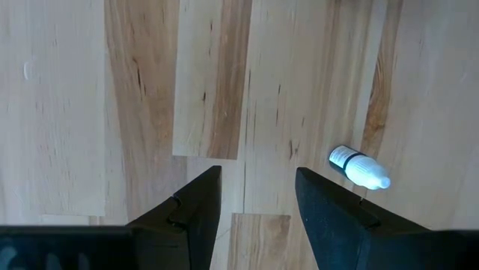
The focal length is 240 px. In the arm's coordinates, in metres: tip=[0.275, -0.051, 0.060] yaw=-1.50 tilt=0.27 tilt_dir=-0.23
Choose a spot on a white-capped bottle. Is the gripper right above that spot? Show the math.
White-capped bottle: pixel (363, 171)
Spot straight below the gripper: (248, 157)
Error right in the image: about 0.062 m
Error up in the image: about -0.002 m
Image right, in the arm's axes = (cos(yaw), sin(yaw)) = (cos(-1.50), sin(-1.50)) = (0.071, -0.997)
Image up, in the arm's axes = (-sin(yaw), cos(yaw)) = (0.997, 0.071)
Move = error right * image right + error up * image up = 0.062 * (0.071, -0.997) + (-0.002) * (0.997, 0.071) = (0.002, -0.062) m
New position = tip + move = (0.275, -0.051) + (0.002, -0.062) = (0.277, -0.113) m
Distance to move = sqrt(0.002^2 + (-0.062)^2) = 0.062 m
Lined up (within 0.02 m)? 0.062 >= 0.02, so no
